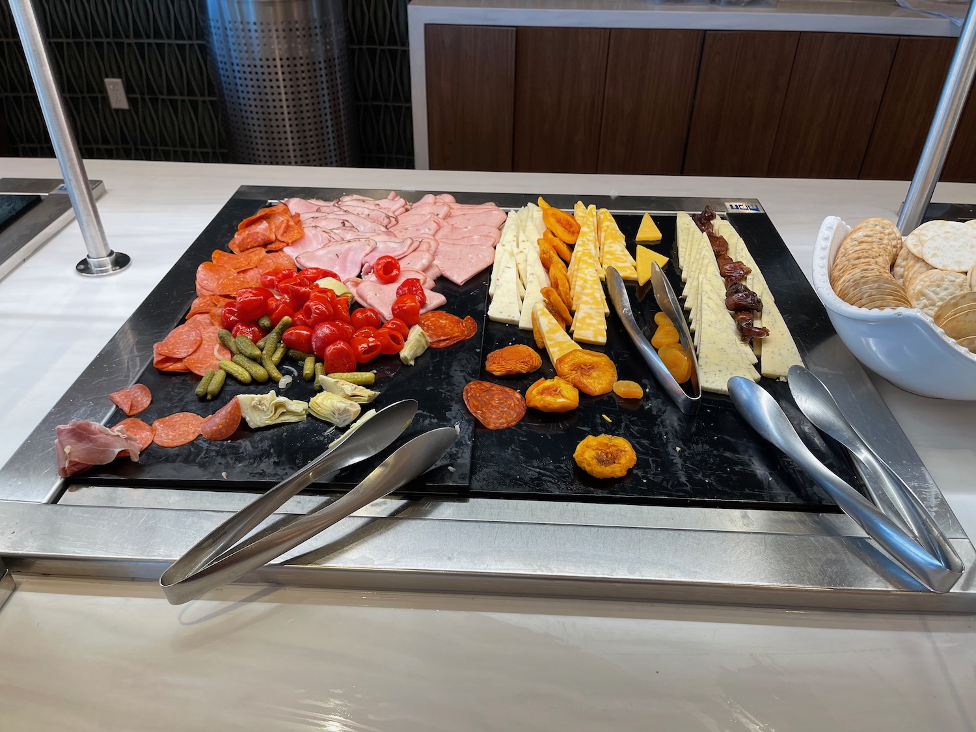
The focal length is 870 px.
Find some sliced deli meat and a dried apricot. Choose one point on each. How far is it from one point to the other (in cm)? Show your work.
Sliced deli meat: pixel (90, 446), depth ≈ 64.0 cm
Dried apricot: pixel (605, 456), depth ≈ 65.2 cm
Offset in the image plane ≈ 38.2 cm
Depth offset = 65.2 - 64.0 = 1.2 cm
Straight-line distance = √(offset in the image plane² + depth offset²) = √(38.2² + 1.2²) = 38.2 cm
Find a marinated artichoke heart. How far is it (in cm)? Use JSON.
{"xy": [271, 409], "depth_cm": 69.3}
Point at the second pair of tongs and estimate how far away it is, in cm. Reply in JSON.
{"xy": [341, 455], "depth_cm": 63.0}
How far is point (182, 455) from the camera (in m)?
0.668
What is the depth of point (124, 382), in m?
0.737
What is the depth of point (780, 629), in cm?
57.3
